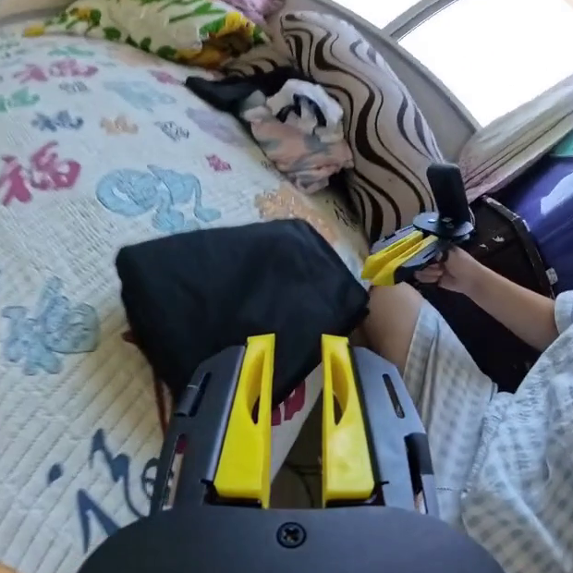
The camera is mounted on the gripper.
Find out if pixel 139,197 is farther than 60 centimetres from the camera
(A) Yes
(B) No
(B)
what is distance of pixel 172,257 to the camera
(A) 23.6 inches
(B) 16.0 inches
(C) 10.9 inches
(C)
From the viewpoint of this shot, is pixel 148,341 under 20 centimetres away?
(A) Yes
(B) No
(B)
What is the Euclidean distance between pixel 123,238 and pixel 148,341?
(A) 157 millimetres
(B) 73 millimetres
(A)
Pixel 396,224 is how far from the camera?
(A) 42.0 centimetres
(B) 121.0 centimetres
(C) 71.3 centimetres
(C)
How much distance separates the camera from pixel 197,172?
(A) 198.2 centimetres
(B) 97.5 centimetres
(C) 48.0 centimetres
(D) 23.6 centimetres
(C)
